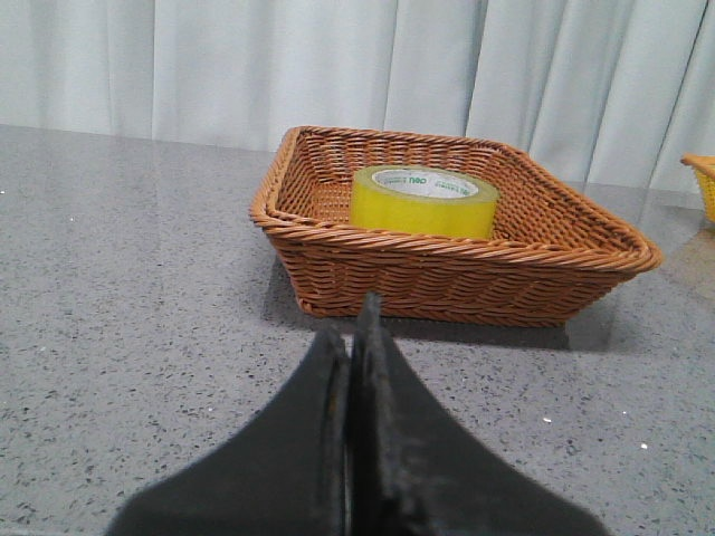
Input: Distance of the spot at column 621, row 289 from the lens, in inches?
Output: 17.0
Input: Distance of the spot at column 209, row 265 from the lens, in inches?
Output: 15.5
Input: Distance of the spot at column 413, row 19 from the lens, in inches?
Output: 27.9
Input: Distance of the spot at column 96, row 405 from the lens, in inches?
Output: 9.6
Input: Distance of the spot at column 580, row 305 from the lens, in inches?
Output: 13.1
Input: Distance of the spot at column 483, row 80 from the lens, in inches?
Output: 29.0
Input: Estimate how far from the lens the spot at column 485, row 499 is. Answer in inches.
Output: 2.4
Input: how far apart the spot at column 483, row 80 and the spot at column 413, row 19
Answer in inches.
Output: 4.8
